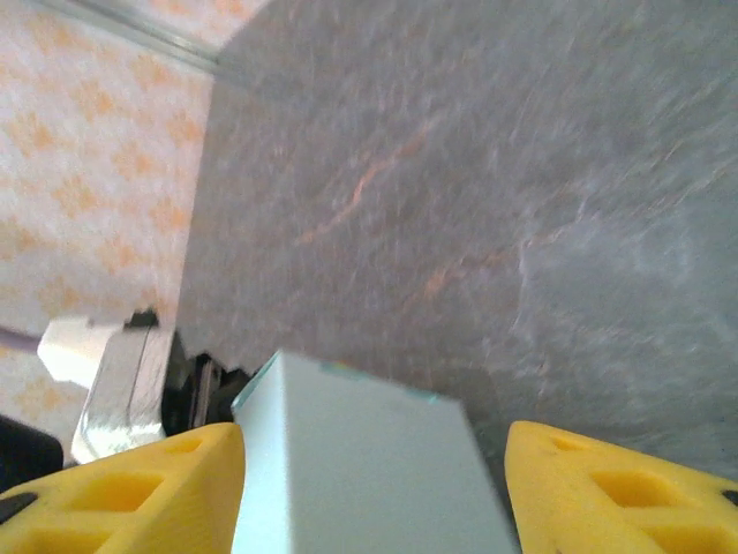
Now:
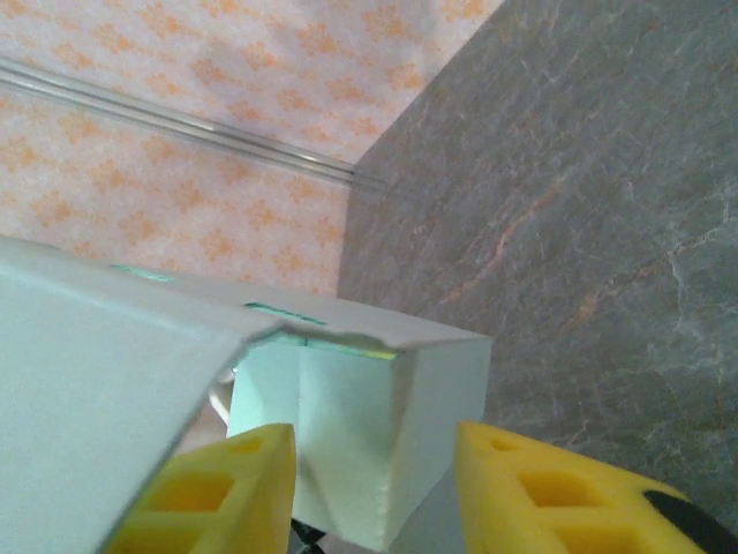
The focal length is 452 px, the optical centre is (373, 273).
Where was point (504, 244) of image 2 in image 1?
[362, 189]
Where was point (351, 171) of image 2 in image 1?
[214, 59]
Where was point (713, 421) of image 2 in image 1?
hidden
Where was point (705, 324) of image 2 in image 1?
[538, 331]
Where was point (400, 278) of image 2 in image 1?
[257, 204]
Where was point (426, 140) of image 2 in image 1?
[296, 37]
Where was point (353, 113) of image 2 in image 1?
out of view
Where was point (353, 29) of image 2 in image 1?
out of view
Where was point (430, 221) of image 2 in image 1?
[292, 142]
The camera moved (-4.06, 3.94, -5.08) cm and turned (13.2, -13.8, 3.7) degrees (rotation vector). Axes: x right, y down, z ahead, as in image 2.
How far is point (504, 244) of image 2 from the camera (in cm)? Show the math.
Same point in image 1: (362, 189)
Lens distortion: small
Corrected for the turn = (362, 189) rotated by (-13.2, 13.8, -3.7) degrees = (470, 291)
Disparity in y = 291 - 244 = 47 px
Pixels from centre = 291 - 273 = 18 px
Depth = (focal length × move down - pixels from centre × move ahead) / disparity = (452 × 3.94 - 18 × (-5.08)) / 47 = (1780.88 - (-91.44)) / 47 = 1872.32 / 47 = 39.8 cm
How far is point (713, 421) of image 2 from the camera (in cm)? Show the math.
Same point in image 1: hidden, so can't triangulate
Depth by eye ≈ 21.4 cm
